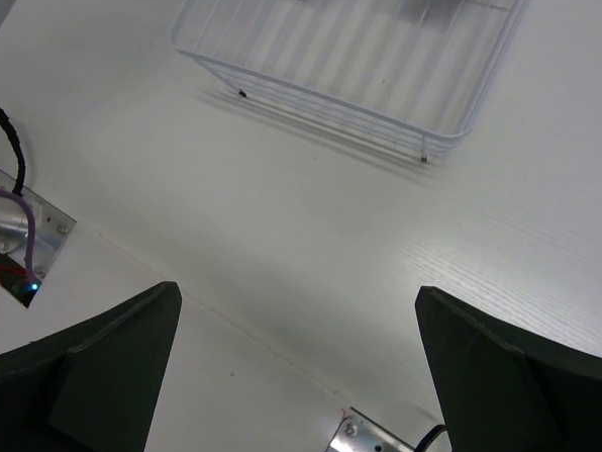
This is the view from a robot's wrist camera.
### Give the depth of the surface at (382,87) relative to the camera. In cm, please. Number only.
45.4

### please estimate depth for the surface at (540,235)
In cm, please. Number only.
38.3

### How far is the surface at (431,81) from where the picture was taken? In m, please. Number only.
0.440

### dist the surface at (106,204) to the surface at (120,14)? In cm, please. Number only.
27.9

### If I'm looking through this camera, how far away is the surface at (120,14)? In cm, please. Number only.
56.9

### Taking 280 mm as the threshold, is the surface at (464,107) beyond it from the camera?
yes

